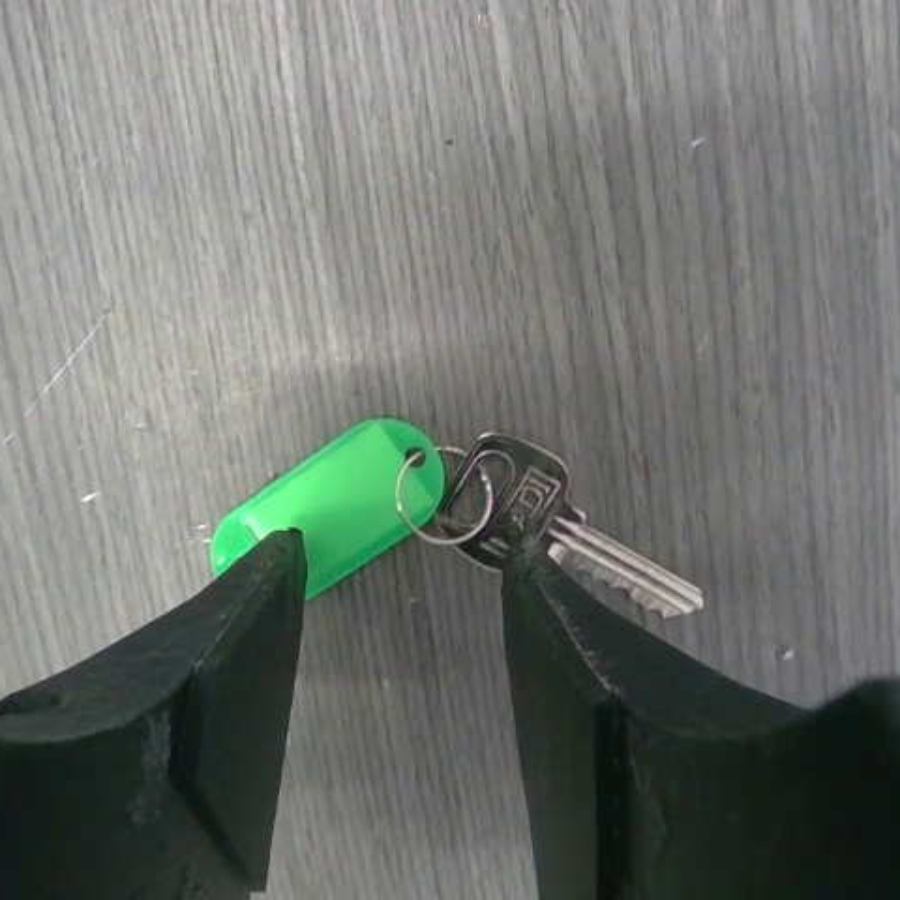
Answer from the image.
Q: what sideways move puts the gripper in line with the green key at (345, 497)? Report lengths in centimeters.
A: left 1
